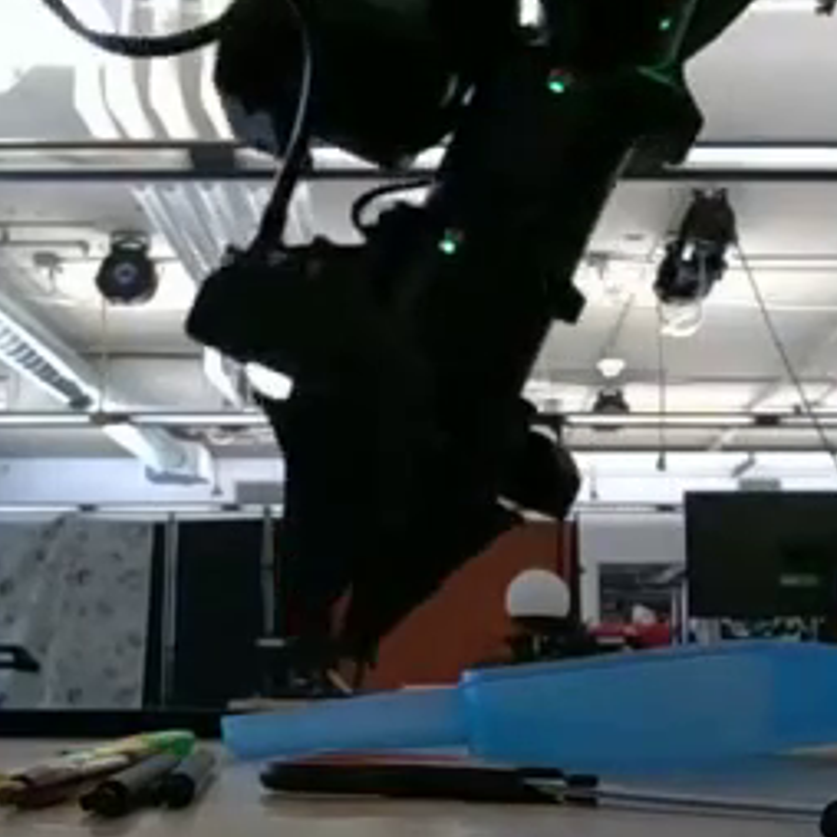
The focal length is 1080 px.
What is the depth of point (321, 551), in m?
0.34
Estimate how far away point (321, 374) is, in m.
0.28
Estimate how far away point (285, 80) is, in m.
0.35
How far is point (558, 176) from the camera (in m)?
0.34
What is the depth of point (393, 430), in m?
0.32
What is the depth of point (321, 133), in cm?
36.2
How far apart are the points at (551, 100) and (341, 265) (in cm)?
8.6
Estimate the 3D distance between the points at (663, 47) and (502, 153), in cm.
8.7
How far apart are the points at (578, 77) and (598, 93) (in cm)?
0.8
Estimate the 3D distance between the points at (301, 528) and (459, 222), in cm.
10.9
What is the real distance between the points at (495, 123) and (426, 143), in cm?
3.5
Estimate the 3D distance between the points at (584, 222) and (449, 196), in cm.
4.5
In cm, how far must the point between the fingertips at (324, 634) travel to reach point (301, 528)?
4.6
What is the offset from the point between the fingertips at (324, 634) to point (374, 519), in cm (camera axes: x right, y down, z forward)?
2.1, -3.8, -4.5
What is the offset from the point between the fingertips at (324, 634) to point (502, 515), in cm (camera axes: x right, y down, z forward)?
6.2, -4.2, 1.5
